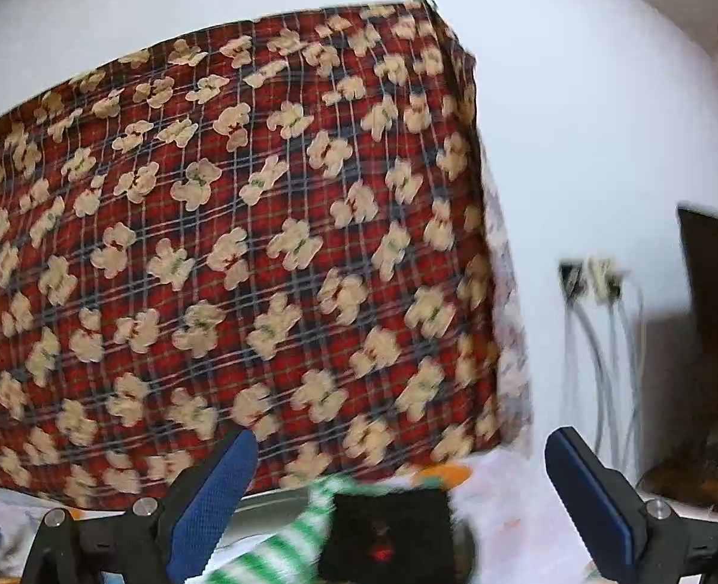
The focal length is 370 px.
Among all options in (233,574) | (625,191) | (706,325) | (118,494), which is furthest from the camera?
(625,191)

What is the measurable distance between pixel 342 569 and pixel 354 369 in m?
0.343

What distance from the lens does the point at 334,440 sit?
495mm

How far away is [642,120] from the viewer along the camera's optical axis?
2.476 feet

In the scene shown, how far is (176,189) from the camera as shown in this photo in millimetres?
475

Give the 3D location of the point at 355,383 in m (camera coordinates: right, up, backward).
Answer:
(-0.006, -0.129, -0.512)

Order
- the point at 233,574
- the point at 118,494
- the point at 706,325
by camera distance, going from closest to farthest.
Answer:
the point at 233,574, the point at 118,494, the point at 706,325

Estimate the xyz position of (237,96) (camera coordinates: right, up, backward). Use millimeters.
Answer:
(-199, 311, -504)

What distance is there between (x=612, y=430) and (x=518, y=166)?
57.8cm

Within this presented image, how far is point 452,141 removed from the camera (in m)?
0.577

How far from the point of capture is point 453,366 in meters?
0.537

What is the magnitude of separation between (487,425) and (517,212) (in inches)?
15.22

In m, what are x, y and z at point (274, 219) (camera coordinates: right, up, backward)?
(-0.119, 0.102, -0.499)

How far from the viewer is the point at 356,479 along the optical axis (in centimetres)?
49.4

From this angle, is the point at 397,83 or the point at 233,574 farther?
the point at 397,83

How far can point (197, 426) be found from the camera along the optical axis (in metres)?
0.454

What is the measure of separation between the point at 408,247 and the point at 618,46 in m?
1.144

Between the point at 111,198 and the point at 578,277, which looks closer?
the point at 111,198

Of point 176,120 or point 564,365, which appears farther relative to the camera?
point 564,365

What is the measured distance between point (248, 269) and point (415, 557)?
40.4 cm

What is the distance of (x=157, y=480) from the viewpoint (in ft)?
1.420

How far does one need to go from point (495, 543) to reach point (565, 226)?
60.3 centimetres

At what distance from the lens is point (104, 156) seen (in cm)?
47.2
